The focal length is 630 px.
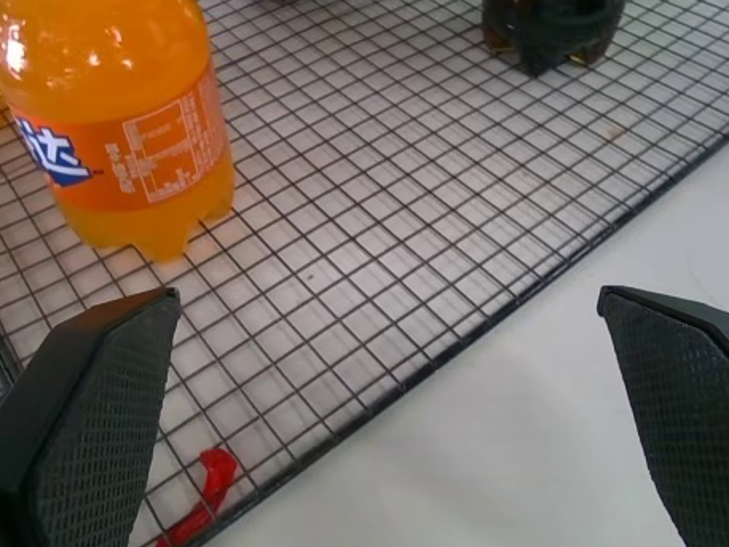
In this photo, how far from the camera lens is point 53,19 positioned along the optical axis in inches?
6.06

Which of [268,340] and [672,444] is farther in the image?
[268,340]

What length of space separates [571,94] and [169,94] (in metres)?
0.184

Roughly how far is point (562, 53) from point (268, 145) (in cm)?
13.5

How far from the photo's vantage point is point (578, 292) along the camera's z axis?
0.214 meters

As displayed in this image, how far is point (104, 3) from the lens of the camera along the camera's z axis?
156mm

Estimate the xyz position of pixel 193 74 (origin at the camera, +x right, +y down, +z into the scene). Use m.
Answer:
(-0.051, -0.060, 0.183)

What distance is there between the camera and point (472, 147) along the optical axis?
261 mm

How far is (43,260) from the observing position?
0.226m

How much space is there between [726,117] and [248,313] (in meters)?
0.217

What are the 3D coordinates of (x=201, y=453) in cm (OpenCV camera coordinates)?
(-4.7, 5.2, 18.0)

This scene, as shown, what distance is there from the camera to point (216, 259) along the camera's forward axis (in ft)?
0.744

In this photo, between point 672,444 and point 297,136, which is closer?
point 672,444

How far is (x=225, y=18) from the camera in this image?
1.071 feet

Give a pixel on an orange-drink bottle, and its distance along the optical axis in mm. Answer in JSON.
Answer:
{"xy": [104, 67], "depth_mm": 164}

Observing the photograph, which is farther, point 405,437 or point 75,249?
point 75,249

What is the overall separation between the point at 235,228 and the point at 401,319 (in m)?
0.074

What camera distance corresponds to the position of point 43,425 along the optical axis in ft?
0.207
